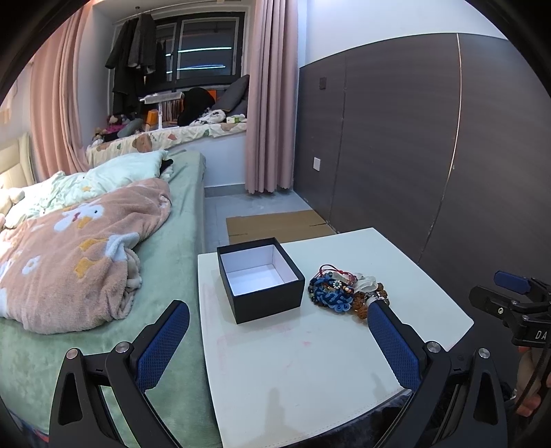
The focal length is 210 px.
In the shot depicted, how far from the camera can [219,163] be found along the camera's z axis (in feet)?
5.54

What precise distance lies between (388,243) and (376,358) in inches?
12.30

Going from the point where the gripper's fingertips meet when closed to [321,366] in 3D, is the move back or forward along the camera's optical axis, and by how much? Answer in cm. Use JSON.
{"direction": "forward", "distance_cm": 10.0}

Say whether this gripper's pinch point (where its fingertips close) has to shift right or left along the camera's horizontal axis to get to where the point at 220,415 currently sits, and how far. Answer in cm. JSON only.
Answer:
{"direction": "left", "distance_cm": 6.1}

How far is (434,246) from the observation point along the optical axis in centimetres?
64.6

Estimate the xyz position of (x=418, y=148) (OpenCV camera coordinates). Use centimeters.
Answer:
(55.7, -36.0, 63.6)

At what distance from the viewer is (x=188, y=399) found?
0.18 metres

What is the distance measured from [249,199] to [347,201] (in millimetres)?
904

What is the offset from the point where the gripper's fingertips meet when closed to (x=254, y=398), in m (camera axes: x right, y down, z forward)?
(-0.025, 0.145, 0.059)

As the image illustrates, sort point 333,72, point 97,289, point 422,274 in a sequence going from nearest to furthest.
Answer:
1. point 97,289
2. point 422,274
3. point 333,72

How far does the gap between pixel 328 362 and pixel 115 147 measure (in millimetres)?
2001

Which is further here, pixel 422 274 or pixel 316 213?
pixel 316 213

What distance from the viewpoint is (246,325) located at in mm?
281

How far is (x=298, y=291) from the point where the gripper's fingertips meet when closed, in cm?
17.0

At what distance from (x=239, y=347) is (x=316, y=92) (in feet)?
5.28

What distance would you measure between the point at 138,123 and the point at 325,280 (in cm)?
241.0

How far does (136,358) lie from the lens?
57 millimetres

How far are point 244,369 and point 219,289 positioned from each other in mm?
149

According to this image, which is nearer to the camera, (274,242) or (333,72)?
(274,242)

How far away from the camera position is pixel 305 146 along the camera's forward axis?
5.197 feet

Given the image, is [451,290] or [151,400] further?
[451,290]

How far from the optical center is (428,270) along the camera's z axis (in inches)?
26.89

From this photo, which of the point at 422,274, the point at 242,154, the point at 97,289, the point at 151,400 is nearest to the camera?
the point at 151,400

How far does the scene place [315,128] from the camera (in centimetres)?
138.9

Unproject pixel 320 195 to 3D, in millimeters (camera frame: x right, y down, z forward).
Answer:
(318, -318, 1487)

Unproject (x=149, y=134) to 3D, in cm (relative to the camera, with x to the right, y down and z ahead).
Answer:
(-104.1, -85.9, 135.0)

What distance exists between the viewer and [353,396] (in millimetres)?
189
